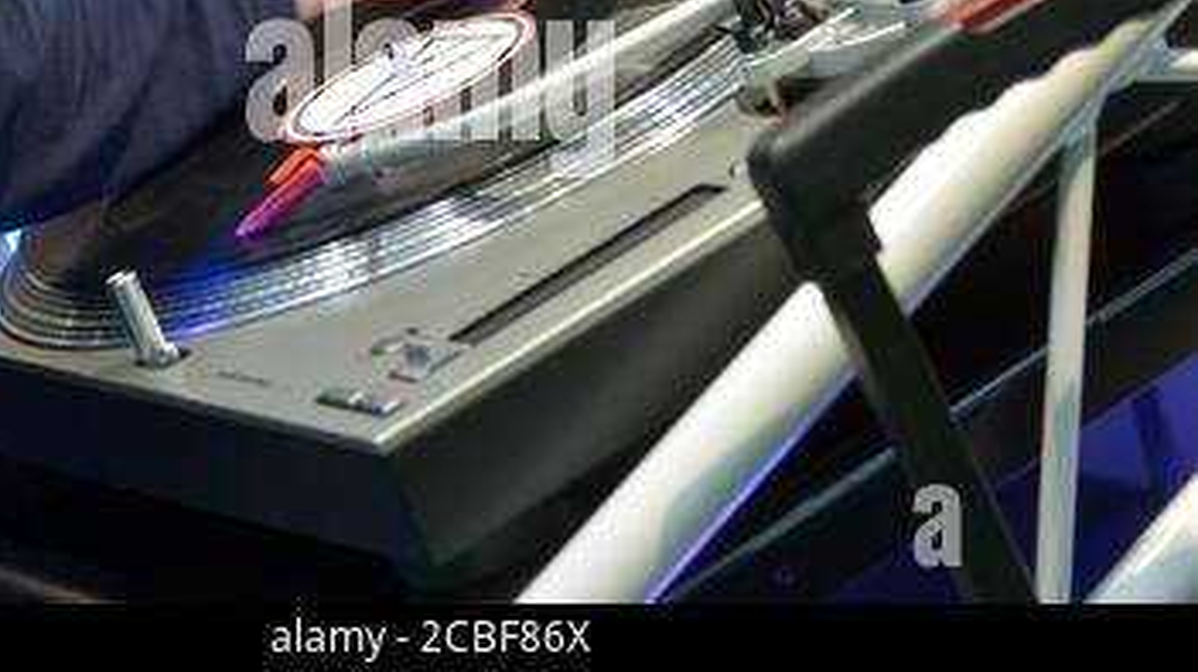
Give the depth of the silver turntable body at (387,336) relative to the camera. Report lengths in cm.
Answer: 113.1
